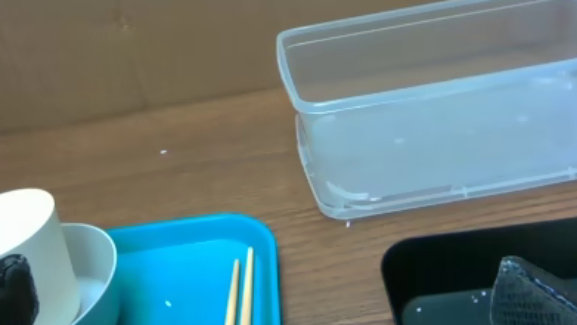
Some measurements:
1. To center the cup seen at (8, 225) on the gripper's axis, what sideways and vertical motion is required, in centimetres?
left by 15.6 centimeters / down by 11.6 centimeters
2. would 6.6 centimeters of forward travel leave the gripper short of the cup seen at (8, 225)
yes
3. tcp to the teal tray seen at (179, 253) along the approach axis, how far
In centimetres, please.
approx. 21.9 centimeters
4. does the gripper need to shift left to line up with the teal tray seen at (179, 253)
yes
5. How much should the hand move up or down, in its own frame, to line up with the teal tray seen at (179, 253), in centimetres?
down by 18.8 centimeters
